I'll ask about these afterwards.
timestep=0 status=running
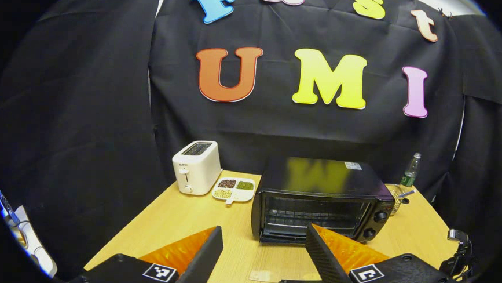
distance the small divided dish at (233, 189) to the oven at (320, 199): 374 mm
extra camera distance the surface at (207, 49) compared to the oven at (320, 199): 390 mm
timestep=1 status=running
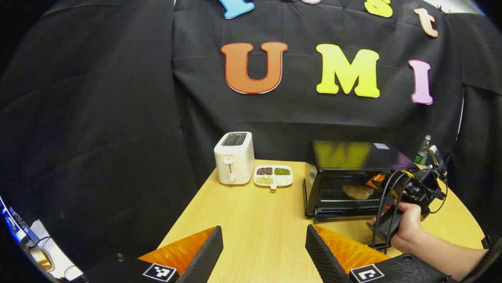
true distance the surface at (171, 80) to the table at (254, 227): 742 mm
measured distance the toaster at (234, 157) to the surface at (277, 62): 518 mm
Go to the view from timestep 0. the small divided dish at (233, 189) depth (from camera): 643 mm
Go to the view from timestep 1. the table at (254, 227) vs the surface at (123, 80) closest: the table at (254, 227)
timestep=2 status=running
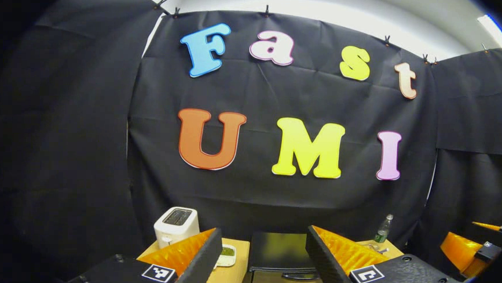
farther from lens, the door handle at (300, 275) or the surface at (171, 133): the surface at (171, 133)
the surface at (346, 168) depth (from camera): 778 mm
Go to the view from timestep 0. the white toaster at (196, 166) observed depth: 565 mm
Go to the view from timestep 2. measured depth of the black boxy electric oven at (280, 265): 335 mm
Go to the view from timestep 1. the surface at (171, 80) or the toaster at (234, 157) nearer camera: the toaster at (234, 157)
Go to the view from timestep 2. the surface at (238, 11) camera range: 778 mm
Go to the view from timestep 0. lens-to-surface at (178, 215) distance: 497 mm
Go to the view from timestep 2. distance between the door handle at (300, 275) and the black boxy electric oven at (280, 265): 57 mm
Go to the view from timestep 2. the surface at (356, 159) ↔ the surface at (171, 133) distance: 862 mm
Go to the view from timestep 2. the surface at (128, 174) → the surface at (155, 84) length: 483 mm
